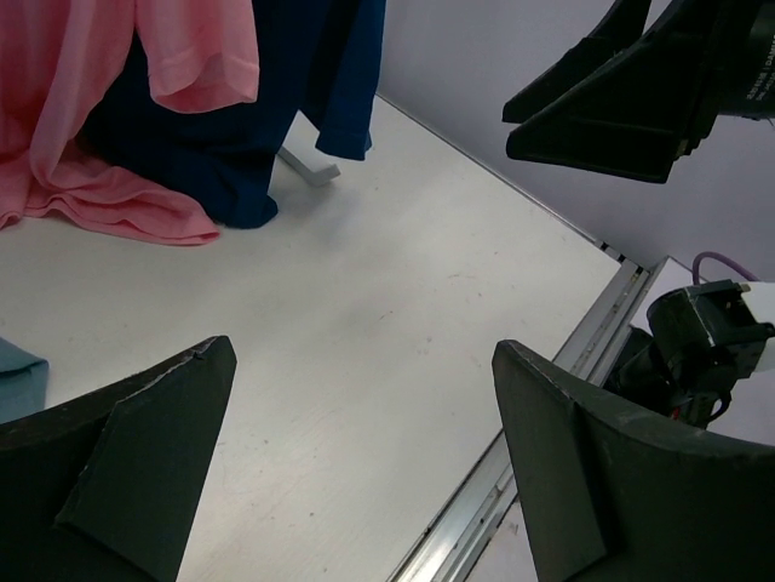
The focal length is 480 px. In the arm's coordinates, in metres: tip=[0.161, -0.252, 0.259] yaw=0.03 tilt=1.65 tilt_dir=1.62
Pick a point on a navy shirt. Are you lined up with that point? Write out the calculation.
Navy shirt: pixel (319, 45)
Going straight down, the gripper lands at: (269, 561)
Gap right in the image ≈ -0.039 m (as if seen from straight overhead; perspective puts the point's pixel right of the landing spot)
Gap up in the image ≈ 0.353 m
Image right, in the arm's axes = (cos(yaw), sin(yaw)) = (cos(0.03), sin(0.03)) = (1.000, 0.030)
Image up, in the arm's axes = (-sin(yaw), cos(yaw)) = (-0.030, 1.000)
Move = gap right * image right + gap up * image up = -0.039 * (1.000, 0.030) + 0.353 * (-0.030, 1.000) = (-0.050, 0.352) m
Target = tip + move = (0.161, -0.252) + (-0.050, 0.352) = (0.111, 0.100) m
Length of the move = sqrt((-0.050)^2 + 0.352^2) = 0.356 m
Lined up (within 0.02 m)? 0.356 >= 0.02, so no
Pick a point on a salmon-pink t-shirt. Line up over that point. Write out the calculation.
Salmon-pink t-shirt: pixel (63, 47)
Going straight down, the gripper lands at: (269, 561)
Gap right in the image ≈ -0.223 m
Gap up in the image ≈ 0.286 m
Image right, in the arm's axes = (cos(yaw), sin(yaw)) = (cos(0.03), sin(0.03)) = (1.000, 0.030)
Image up, in the arm's axes = (-sin(yaw), cos(yaw)) = (-0.030, 1.000)
Move = gap right * image right + gap up * image up = -0.223 * (1.000, 0.030) + 0.286 * (-0.030, 1.000) = (-0.232, 0.279) m
Target = tip + move = (0.161, -0.252) + (-0.232, 0.279) = (-0.071, 0.027) m
Length of the move = sqrt((-0.232)^2 + 0.279^2) = 0.363 m
Lined up already (within 0.02 m)? 0.363 >= 0.02, so no
